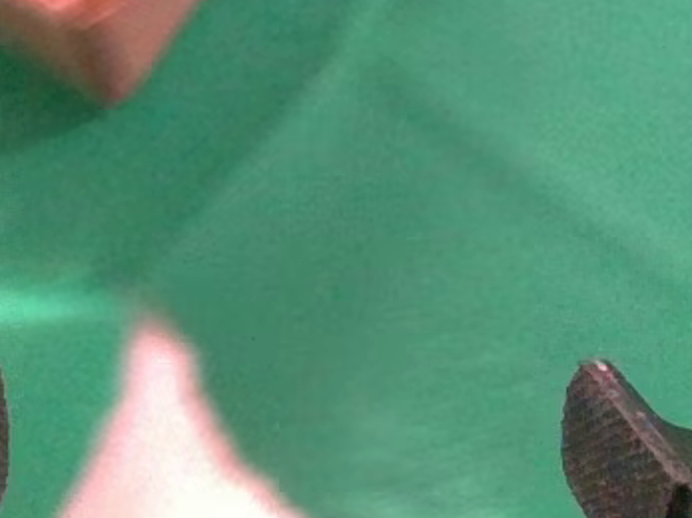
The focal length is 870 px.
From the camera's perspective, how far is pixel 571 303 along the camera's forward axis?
0.28m

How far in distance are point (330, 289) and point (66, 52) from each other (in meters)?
0.11

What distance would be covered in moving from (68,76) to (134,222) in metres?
0.06

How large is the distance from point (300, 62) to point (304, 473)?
136mm

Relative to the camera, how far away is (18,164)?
0.28 meters

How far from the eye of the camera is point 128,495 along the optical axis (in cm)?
25.9

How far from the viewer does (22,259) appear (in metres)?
0.28

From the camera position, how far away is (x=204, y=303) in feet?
0.90

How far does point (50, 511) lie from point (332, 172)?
141 millimetres

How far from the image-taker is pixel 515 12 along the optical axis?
1.003 feet

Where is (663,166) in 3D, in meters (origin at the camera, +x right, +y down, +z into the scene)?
(0.099, -0.028, 0.294)

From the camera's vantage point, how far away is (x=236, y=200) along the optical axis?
0.934 ft

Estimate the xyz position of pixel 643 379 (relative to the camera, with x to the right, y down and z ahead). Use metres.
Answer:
(0.089, 0.038, 0.276)

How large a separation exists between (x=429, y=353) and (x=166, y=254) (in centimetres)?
9.0

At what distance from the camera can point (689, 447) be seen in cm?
12.9

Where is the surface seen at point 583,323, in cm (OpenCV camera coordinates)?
(7.2, 2.1, 28.0)

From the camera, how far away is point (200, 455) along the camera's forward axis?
0.26 m

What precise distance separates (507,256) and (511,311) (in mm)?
18
